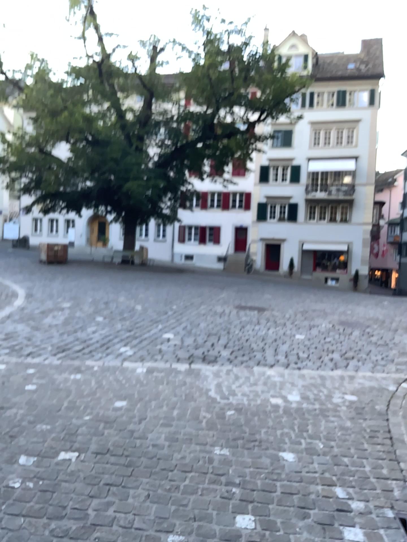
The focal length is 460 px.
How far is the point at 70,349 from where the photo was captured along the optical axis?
4.89m

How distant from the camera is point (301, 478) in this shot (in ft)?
8.82

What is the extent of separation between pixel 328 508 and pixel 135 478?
1.05 metres

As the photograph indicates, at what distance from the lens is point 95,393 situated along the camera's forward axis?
12.5 ft

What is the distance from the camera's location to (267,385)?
4375 millimetres

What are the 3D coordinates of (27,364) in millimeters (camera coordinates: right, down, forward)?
(-1659, 940, 4324)

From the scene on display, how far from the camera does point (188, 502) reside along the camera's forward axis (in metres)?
2.35

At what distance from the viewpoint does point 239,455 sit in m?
2.92

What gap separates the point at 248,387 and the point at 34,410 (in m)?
1.91

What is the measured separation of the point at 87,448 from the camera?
9.35ft

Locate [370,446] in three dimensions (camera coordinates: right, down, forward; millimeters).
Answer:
(1172, 1267, 3180)

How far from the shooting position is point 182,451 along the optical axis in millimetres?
2916

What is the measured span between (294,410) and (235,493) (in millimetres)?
1419

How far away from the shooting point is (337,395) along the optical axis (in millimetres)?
4152

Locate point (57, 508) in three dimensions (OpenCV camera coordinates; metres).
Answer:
(-0.71, 1.18, 2.22)
